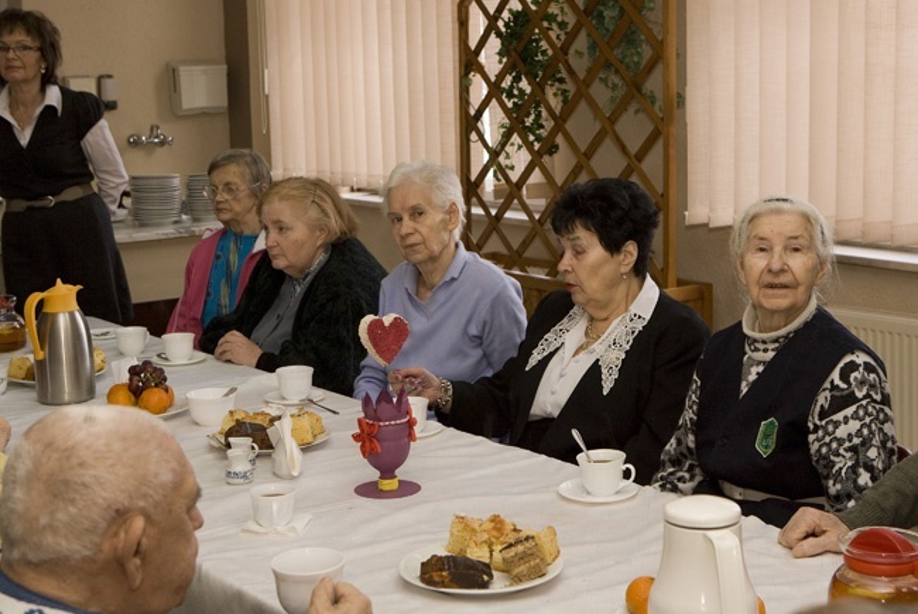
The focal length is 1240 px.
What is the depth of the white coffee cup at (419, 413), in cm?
248.6
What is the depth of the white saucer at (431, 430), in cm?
252.7
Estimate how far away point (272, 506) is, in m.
1.973
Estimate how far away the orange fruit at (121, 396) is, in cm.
274.4
